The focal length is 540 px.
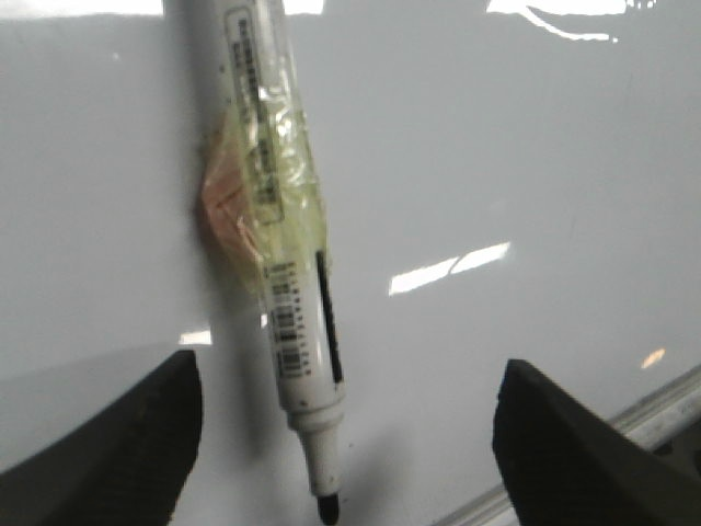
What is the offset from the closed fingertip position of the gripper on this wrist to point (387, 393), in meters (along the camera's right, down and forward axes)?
(0.011, 0.011, 0.040)

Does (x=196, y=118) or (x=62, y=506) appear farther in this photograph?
(x=196, y=118)

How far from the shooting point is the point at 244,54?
11.2cm

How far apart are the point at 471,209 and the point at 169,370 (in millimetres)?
112

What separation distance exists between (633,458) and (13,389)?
11.5 centimetres

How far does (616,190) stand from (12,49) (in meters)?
0.20

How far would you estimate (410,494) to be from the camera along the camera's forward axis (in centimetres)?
15.7

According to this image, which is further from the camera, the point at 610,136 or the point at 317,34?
the point at 610,136

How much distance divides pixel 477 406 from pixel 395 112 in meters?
0.10

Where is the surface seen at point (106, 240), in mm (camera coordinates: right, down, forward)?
(-54, 0, 119)

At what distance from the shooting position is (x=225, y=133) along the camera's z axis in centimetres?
12.7

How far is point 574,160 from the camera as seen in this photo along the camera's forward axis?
0.674ft

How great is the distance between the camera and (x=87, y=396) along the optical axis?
0.12 m

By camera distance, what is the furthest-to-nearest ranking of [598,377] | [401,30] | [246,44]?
1. [598,377]
2. [401,30]
3. [246,44]

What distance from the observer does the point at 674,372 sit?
0.23 m

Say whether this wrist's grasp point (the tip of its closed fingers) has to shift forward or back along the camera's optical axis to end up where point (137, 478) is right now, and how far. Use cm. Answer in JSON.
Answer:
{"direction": "back", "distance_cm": 3.4}

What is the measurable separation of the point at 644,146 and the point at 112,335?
215 mm

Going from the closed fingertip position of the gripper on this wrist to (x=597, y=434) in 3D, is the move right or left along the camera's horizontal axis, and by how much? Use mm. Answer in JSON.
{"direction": "right", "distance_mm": 39}

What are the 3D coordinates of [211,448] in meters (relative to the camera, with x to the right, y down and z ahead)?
(-0.034, 0.050, 0.131)

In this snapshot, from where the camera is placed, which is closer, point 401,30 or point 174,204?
point 174,204

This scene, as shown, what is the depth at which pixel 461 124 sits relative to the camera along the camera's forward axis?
0.575ft

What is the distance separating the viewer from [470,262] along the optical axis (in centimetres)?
17.6

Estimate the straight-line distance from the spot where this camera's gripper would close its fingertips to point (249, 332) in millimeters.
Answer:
34

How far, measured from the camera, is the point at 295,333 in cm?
11.4

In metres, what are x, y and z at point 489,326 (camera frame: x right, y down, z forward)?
(0.045, 0.028, 0.178)

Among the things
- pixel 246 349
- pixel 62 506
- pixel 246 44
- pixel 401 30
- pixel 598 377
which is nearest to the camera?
pixel 62 506

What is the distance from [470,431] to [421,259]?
5.6 centimetres
